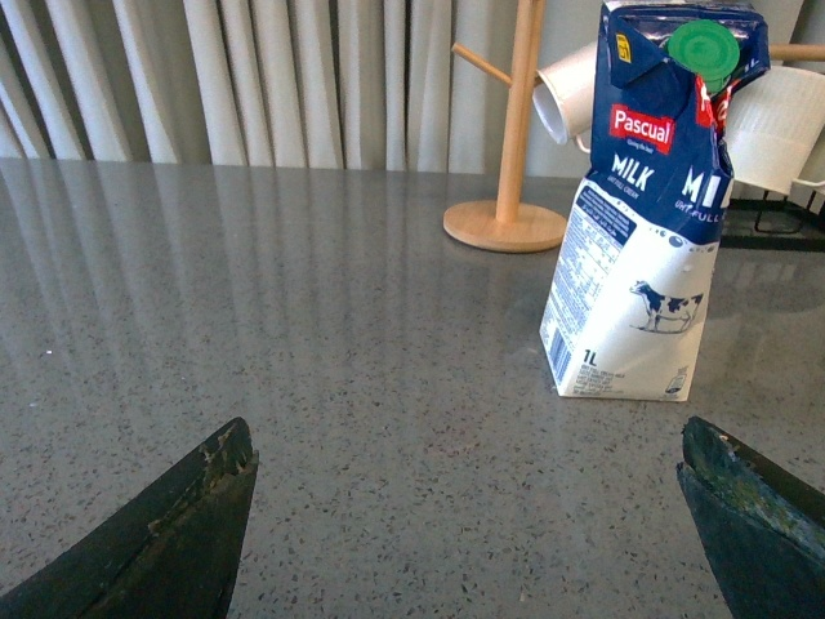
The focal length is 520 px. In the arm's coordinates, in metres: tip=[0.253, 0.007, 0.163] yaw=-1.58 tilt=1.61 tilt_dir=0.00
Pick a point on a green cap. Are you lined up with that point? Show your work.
Green cap: at (700, 44)
Going straight down, the gripper lands: below the picture
Gap right in the picture ≈ 0.110 m
Gap up in the picture ≈ 0.165 m
Picture right, in the arm's axes = (cos(yaw), sin(yaw)) = (cos(-1.58), sin(-1.58)) = (-0.009, -1.000)
Picture up, in the arm's axes = (-sin(yaw), cos(yaw)) = (1.000, -0.009)
Move = gap right * picture right + gap up * picture up = 0.110 * (-0.009, -1.000) + 0.165 * (1.000, -0.009) = (0.164, -0.111) m
New position = tip + move = (0.253, 0.007) + (0.164, -0.111) = (0.417, -0.104) m
Length of the move = sqrt(0.164^2 + (-0.111)^2) = 0.198 m
Lined up (within 0.02 m)? 0.198 >= 0.02, so no
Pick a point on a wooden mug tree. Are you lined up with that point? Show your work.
Wooden mug tree: at (503, 225)
Going straight down, the gripper lands: below the picture
Gap right in the picture ≈ 0.084 m
Gap up in the picture ≈ 0.415 m
Picture right, in the arm's axes = (cos(yaw), sin(yaw)) = (cos(-1.58), sin(-1.58)) = (-0.009, -1.000)
Picture up, in the arm's axes = (-sin(yaw), cos(yaw)) = (1.000, -0.009)
Move = gap right * picture right + gap up * picture up = 0.084 * (-0.009, -1.000) + 0.415 * (1.000, -0.009) = (0.414, -0.088) m
New position = tip + move = (0.253, 0.007) + (0.414, -0.088) = (0.667, -0.081) m
Length of the move = sqrt(0.414^2 + (-0.088)^2) = 0.423 m
Lined up (within 0.02 m)? 0.423 >= 0.02, so no
